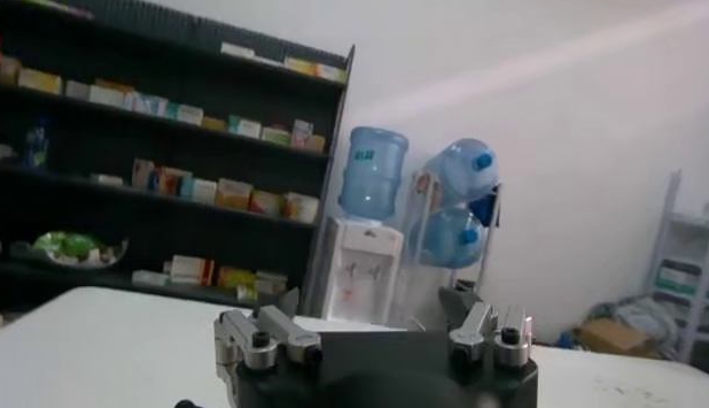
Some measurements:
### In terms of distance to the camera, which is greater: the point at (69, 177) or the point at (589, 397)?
the point at (69, 177)

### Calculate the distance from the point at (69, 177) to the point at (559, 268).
8.1 feet

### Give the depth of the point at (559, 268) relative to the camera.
7.2 feet

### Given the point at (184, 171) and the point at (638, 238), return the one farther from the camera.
the point at (638, 238)

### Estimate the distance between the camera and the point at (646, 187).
7.4 feet

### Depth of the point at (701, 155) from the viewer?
7.5 feet

